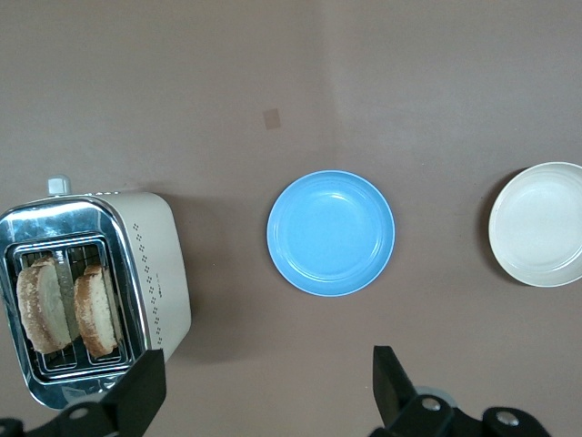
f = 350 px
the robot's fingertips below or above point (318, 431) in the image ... above
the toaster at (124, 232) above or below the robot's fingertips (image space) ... above
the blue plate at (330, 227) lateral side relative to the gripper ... right
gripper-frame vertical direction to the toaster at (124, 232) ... up
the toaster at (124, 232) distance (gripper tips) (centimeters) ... 29.8
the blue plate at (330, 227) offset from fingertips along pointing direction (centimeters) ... 40.4
